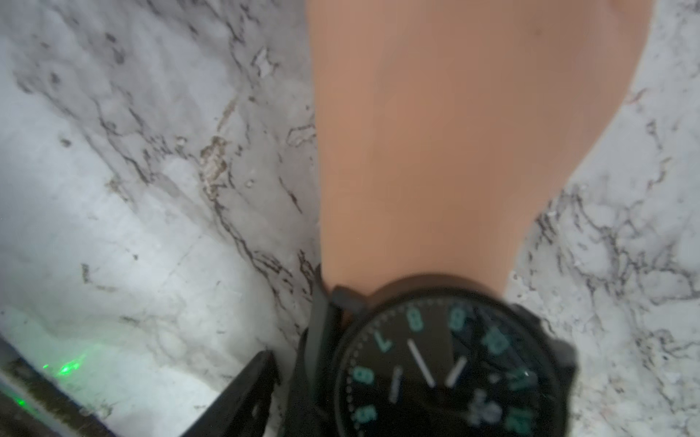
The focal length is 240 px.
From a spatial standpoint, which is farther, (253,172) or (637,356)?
(637,356)

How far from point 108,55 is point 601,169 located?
0.577 feet

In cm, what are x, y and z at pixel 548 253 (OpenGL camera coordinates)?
(7.9, -1.1, -9.9)

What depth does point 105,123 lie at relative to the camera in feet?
0.26

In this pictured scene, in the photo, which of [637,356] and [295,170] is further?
[637,356]

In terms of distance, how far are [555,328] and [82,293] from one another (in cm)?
18.6

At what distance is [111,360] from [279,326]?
6.4 cm

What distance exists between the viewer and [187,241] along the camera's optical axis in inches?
3.45

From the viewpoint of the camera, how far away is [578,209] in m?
0.10

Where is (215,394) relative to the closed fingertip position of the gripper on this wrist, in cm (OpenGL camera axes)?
(-5.6, -1.4, -0.3)

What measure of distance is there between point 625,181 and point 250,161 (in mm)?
143

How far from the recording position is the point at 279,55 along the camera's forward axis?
80 mm

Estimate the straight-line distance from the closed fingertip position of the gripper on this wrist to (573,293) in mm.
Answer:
96

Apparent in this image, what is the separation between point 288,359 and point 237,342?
0.83 inches

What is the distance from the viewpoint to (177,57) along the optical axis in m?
0.08

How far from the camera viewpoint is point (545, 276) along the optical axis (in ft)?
0.33

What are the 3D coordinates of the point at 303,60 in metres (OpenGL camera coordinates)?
(-0.016, 0.050, -0.081)

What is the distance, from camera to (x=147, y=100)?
0.261ft

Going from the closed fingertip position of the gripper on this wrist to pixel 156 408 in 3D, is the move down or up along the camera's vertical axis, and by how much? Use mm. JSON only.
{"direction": "down", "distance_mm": 19}

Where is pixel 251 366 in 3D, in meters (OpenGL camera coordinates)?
(-0.034, -0.045, -0.082)

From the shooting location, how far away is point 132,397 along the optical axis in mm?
96

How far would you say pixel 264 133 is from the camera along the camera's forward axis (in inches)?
3.30

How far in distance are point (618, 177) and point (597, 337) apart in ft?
0.21

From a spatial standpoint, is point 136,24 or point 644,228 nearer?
point 136,24

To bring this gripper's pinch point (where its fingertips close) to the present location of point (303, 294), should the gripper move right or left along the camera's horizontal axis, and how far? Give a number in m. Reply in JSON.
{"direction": "left", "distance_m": 0.019}
